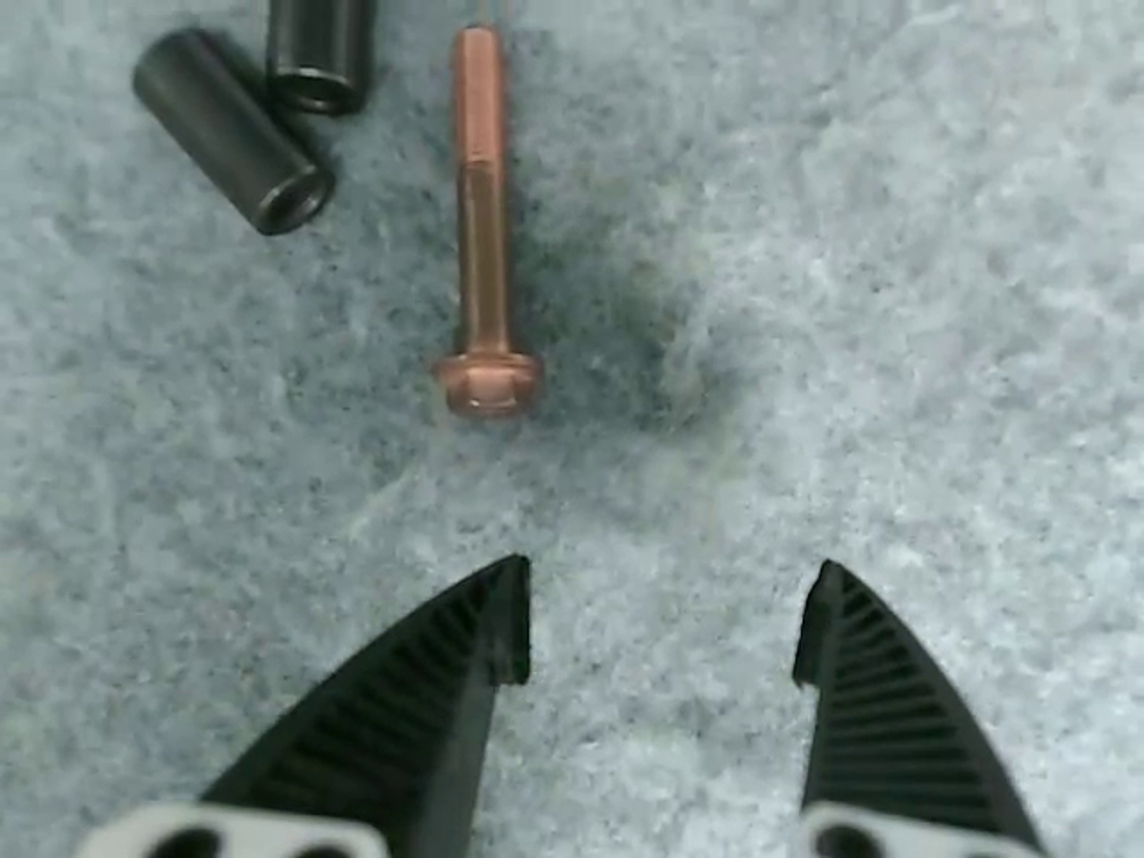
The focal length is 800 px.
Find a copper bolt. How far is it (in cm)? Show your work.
Location: (478, 195)
Opposite edges: (485, 417), (504, 74)
Span in pixels = sqrt((504 - 485)^2 + (417 - 74)^2) = 344 px
Real span ≈ 6.6 cm
Distance = focal length * real span / span in pixels = 800 * 6.6 / 344 = 15.3 cm
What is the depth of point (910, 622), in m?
0.162
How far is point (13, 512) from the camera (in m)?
0.147
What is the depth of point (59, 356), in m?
0.149
